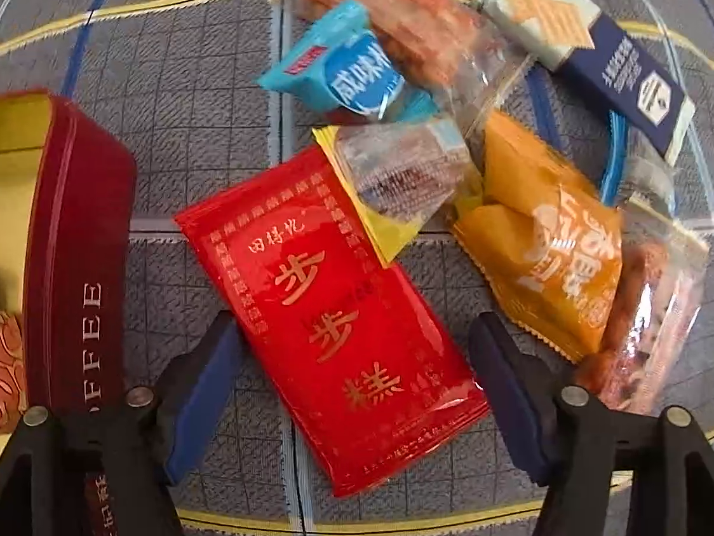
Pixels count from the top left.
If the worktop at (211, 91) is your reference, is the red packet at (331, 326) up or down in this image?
down
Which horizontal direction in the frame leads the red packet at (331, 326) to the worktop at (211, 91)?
left
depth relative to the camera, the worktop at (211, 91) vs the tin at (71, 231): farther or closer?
farther
